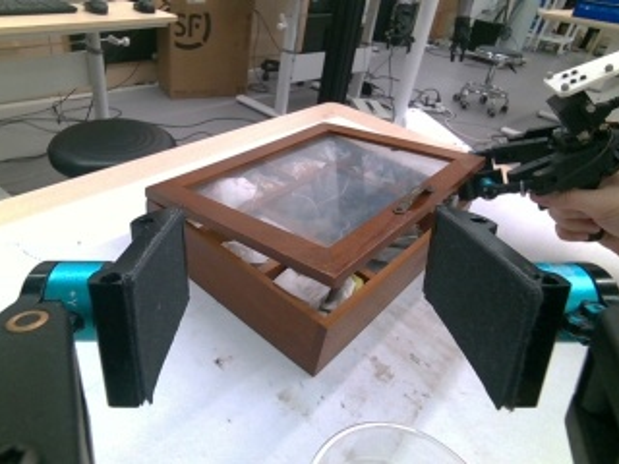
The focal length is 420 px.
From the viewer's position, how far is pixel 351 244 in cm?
29.2

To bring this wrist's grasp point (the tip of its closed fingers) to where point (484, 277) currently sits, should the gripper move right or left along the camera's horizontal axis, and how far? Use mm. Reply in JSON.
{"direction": "right", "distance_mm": 35}

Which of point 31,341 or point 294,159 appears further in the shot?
point 294,159

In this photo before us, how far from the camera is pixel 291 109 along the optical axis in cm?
266.1

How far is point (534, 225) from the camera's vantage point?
0.526 metres

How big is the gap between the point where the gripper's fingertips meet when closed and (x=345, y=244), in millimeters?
180

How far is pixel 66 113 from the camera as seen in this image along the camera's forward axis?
212.8 centimetres

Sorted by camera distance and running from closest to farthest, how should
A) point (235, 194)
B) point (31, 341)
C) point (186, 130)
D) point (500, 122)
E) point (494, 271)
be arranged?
point (31, 341) < point (494, 271) < point (235, 194) < point (186, 130) < point (500, 122)

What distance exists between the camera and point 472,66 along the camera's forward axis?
417.5 cm

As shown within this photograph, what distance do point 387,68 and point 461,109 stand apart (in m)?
0.638

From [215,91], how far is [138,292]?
9.140ft

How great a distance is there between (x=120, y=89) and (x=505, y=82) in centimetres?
352.6

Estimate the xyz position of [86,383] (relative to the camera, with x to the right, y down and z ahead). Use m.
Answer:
(-0.141, 0.096, 0.252)

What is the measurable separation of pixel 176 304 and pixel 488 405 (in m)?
0.275

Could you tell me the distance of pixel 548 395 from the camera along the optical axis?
0.317 metres

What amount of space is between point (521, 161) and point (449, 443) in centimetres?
28.5

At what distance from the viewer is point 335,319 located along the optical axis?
0.267m

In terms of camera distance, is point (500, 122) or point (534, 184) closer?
point (534, 184)

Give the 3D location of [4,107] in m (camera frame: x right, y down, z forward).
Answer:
(-1.630, -0.669, 2.078)

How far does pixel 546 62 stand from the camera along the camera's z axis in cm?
491.2

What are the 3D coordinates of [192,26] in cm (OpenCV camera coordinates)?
(-67.0, -117.7, 232.5)

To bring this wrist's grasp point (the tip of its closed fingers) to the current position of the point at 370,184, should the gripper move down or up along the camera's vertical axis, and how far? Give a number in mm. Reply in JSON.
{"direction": "up", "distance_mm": 50}

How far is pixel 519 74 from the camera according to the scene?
455.2 cm

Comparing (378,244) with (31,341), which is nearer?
(31,341)

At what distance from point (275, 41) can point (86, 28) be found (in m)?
1.899

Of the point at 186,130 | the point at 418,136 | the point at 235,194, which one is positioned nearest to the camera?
the point at 235,194

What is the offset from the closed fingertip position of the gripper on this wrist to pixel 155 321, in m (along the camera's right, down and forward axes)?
(-0.031, 0.012, -0.031)
